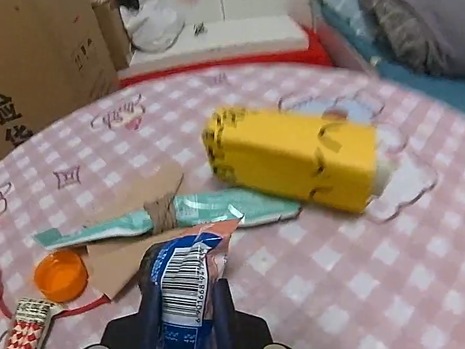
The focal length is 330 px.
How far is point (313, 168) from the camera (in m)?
0.149
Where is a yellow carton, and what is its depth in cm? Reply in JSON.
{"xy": [302, 157], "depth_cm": 14.8}
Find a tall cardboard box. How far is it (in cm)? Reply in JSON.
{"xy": [23, 59], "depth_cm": 66.2}
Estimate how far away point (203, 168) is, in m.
0.221
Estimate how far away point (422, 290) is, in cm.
13.3
